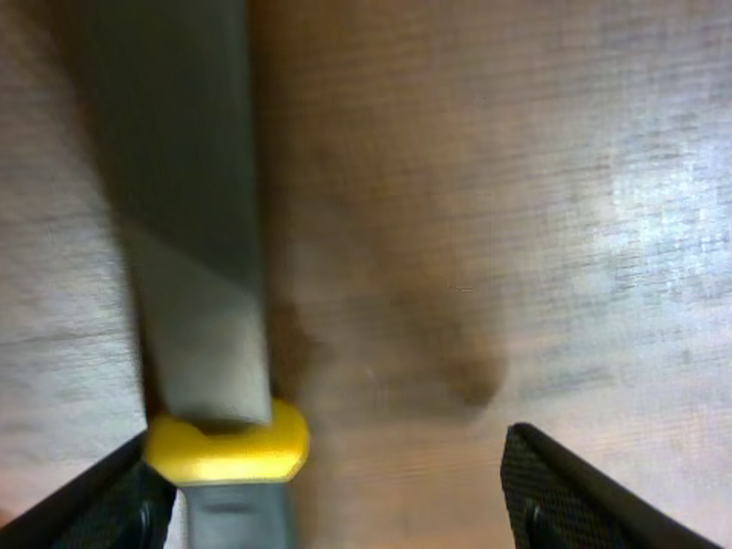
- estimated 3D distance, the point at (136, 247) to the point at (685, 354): 9.8 cm
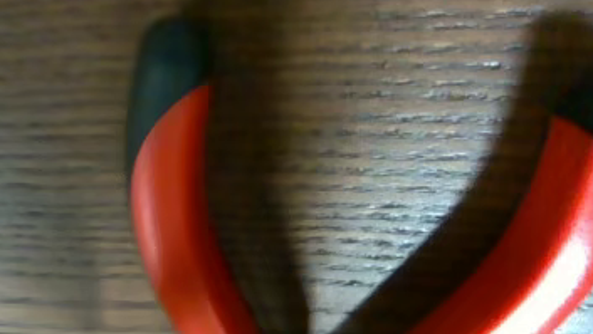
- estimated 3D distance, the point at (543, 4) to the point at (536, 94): 1.3 cm
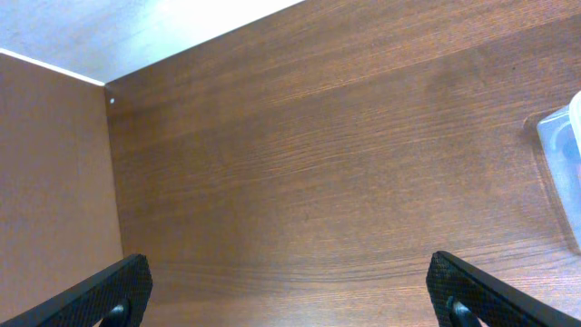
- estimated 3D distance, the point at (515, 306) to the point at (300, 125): 38.9 cm
